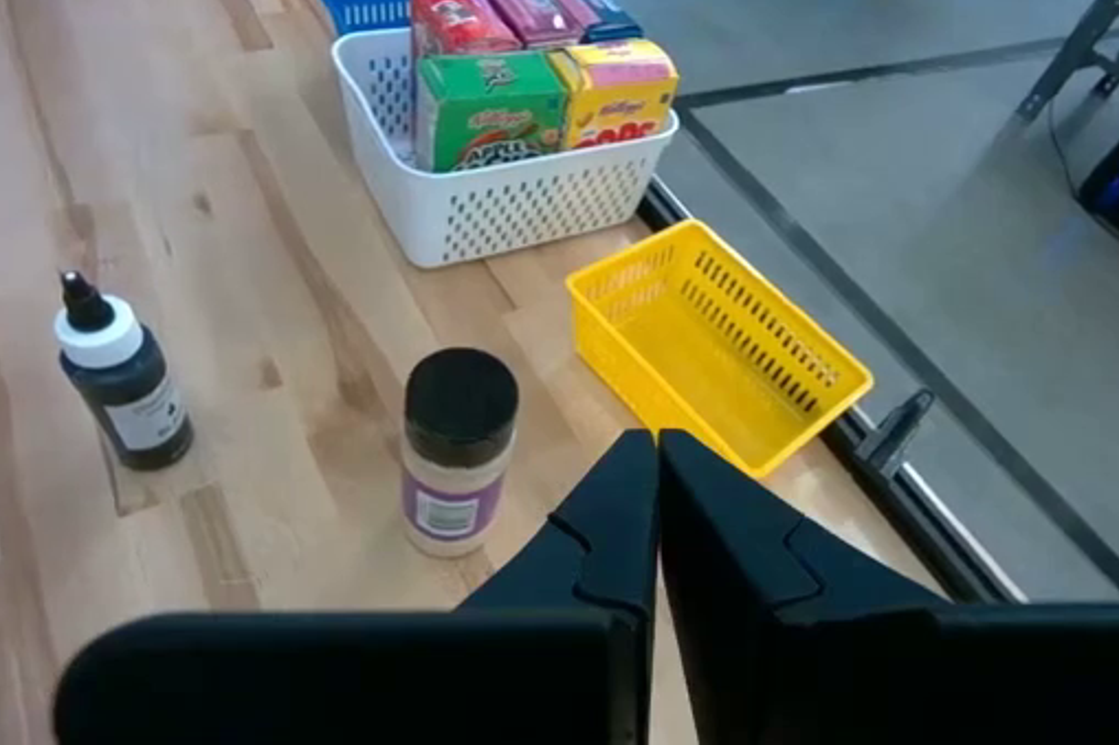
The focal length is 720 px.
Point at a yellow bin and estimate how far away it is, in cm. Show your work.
Pixel: (722, 363)
Endpoints: (603, 260), (805, 440)
Size in the image = sqrt((805 - 603)**2 + (440 - 260)**2) = 271 px
Actual size ~ 16.2 cm
Distance from the camera = focal length * actual size / size in the image = 720 * 16.2 / 271 = 43.0 cm
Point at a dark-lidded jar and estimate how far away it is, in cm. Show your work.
Pixel: (462, 390)
Endpoints: (404, 448), (509, 455)
Size in the image = sqrt((509 - 404)**2 + (455 - 448)**2) = 105 px
Actual size ~ 4.2 cm
Distance from the camera = focal length * actual size / size in the image = 720 * 4.2 / 105 = 28.8 cm
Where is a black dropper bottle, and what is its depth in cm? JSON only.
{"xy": [111, 352], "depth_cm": 27.9}
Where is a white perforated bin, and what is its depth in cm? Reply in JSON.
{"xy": [478, 214], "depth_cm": 42.5}
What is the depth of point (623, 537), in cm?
7.2
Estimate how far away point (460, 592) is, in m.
0.341
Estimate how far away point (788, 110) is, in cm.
232.3
